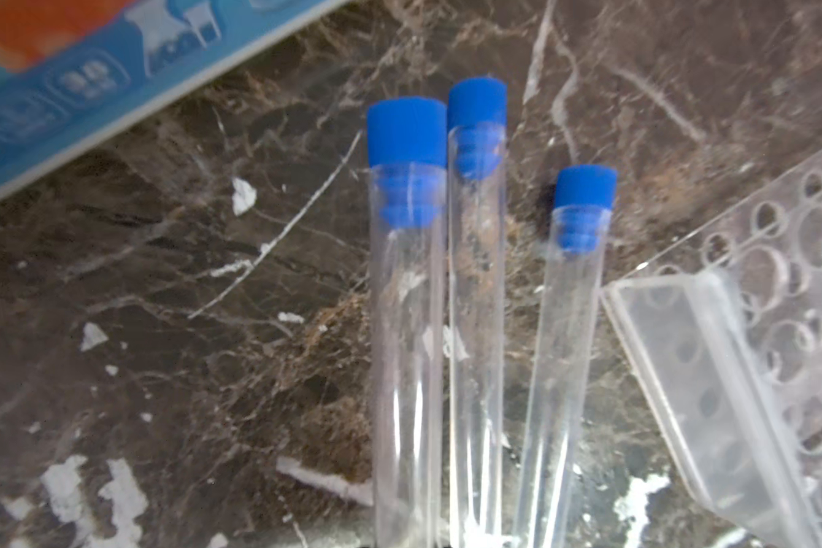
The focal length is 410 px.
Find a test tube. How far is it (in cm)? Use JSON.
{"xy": [584, 199], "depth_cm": 11.0}
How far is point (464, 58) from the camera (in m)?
0.117
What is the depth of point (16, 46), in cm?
6.1
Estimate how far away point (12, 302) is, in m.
0.105
